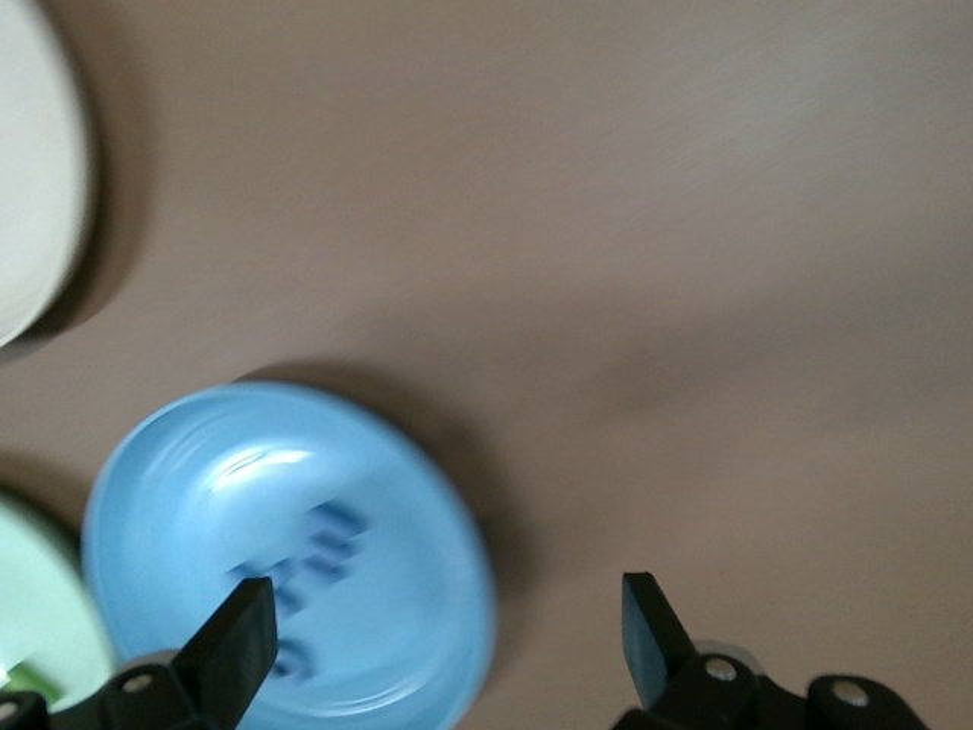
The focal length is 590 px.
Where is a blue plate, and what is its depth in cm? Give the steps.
Pixel: (275, 479)
Opposite edges: (82, 556), (484, 556)
Size in the image = 484 - 82 = 402 px
Physical size ~ 19.1 cm
Distance = focal length * physical size / size in the image = 590 * 19.1 / 402 = 28.0 cm
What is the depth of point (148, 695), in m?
0.099
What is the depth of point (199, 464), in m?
0.278
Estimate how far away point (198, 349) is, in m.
0.280
